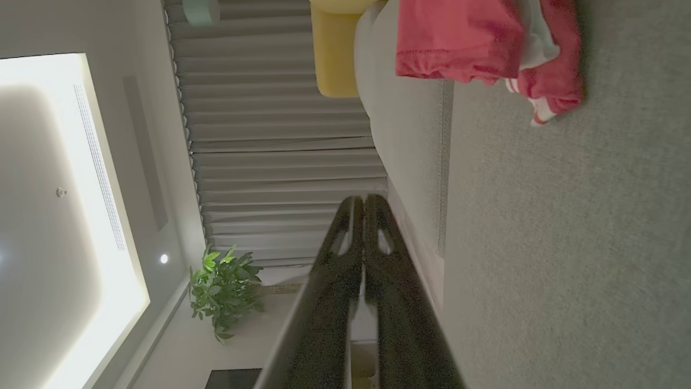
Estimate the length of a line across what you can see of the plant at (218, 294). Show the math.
Actual size ≈ 71.4 cm
Endpoints: (192, 317), (253, 266)
Apparent size = sqrt((253 - 192)^2 + (317 - 266)^2) = 80 px
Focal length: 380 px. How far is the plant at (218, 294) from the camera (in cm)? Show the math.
Depth = focal length * actual size / apparent size = 380 * 71.4 / 80 = 339.2 cm
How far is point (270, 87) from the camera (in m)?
3.616
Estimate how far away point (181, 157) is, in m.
3.715
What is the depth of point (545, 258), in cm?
20.2
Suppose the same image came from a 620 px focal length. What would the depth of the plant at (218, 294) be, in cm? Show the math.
Depth = focal length * actual size / apparent size = 620 * 71.4 / 80 = 553.4 cm
